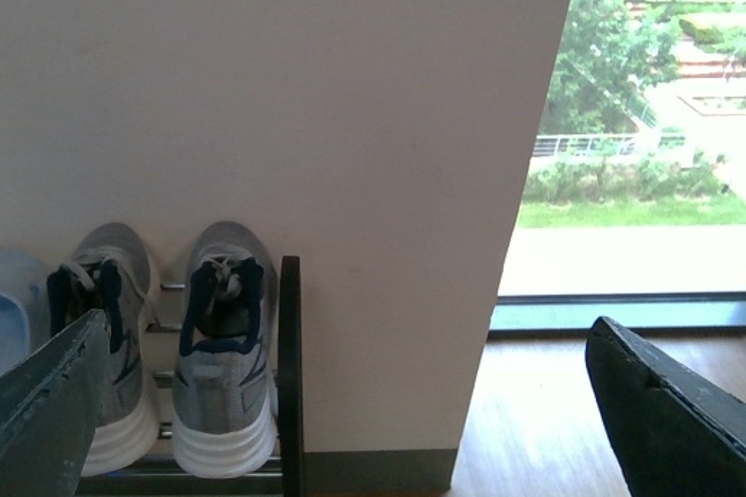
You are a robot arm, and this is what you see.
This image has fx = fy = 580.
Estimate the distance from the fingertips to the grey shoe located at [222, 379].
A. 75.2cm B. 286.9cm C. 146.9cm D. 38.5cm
D.
